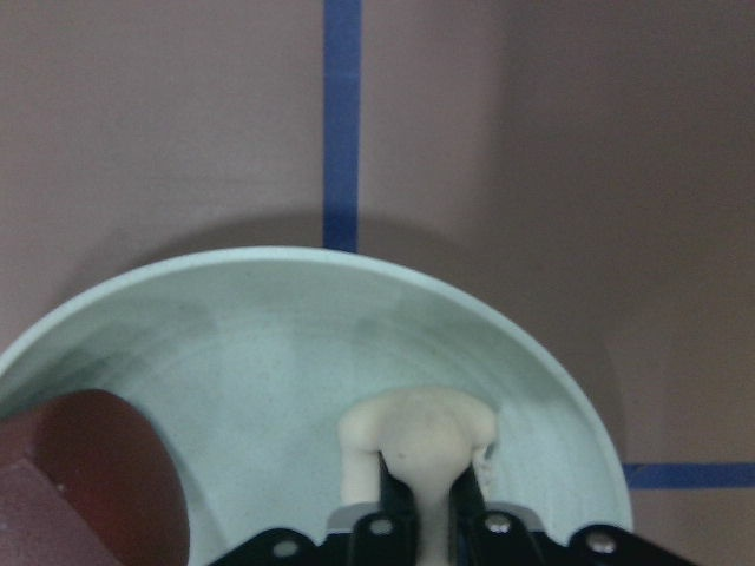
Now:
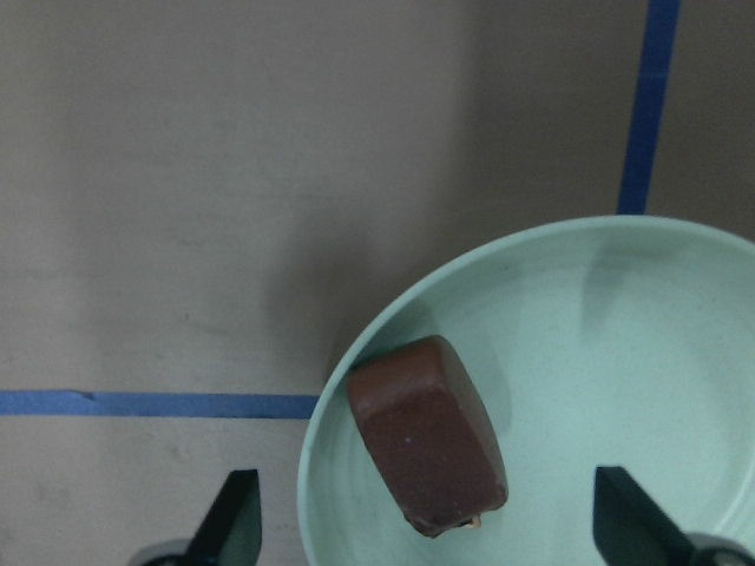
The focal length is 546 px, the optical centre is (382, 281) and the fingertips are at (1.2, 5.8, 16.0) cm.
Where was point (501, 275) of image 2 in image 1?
[180, 314]
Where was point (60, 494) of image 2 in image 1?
out of view
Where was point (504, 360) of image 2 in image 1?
[208, 415]
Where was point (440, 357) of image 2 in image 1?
[50, 422]
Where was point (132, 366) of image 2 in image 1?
out of view
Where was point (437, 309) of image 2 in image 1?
[105, 356]
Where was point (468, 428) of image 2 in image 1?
[73, 512]
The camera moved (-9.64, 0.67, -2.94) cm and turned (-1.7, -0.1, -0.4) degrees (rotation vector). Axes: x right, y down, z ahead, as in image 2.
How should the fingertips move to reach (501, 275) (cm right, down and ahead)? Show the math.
Same point in image 1: (180, 314)
Lens distortion: small
With the camera's turn undone = (180, 314) rotated by (1.7, 0.1, 0.4) degrees = (181, 296)
Disparity in x = 181 − 501 = -320 px
Pixels from centre = 181 − 382 = -201 px
Depth = (focal length × move right − pixels from centre × move ahead) / disparity = (546 × (-9.64) − (-201) × (-2.94)) / (-320) = (-5263.44 − 590.94) / (-320) = -5854.38 / (-320) = 18.3 cm
Right of the camera = (x − centre x) × depth / focal length = (501 − 382) × 18.3 / 546 = 4.0 cm
Down from the camera = (y − centre y) × depth / focal length = (275 − 281) × 18.3 / 546 = -0.2 cm
Offset = (right, down, depth) − fingertips = (4.0, -0.2, 18.3) − (1.2, 5.8, 16.0) = (2.8, -6.0, 2.3) cm
Between the fingers? no
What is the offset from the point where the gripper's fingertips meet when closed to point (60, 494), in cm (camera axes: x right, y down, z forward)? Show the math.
Same point in image 1: out of view, so can't triangulate
Depth by eye ≈ 21.3 cm
Right of the camera = (x − centre x) × depth / focal length = (60 − 382) × 21.3 / 546 = -12.6 cm
Down from the camera = (y − centre y) × depth / focal length = (494 − 281) × 21.3 / 546 = 8.3 cm
Offset = (right, down, depth) − fingertips = (-12.6, 8.3, 21.3) − (1.2, 5.8, 16.0) = (-13.8, 2.5, 5.3) cm
Between the fingers? no
